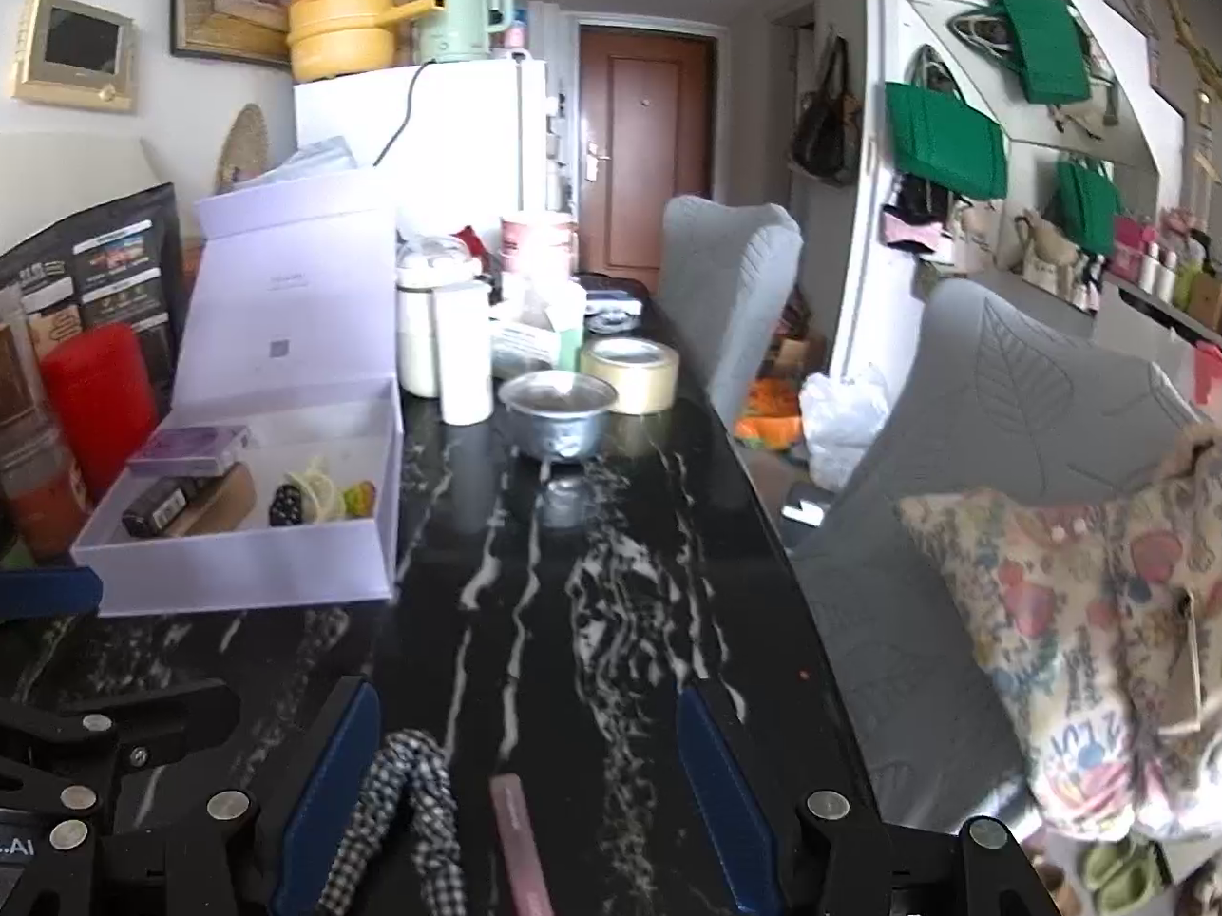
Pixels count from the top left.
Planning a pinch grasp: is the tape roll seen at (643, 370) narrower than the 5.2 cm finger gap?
No
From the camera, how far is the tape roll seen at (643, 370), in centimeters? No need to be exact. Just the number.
54
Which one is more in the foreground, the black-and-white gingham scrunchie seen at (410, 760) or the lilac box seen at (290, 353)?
black-and-white gingham scrunchie
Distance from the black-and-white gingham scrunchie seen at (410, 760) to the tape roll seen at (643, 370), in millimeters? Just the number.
433
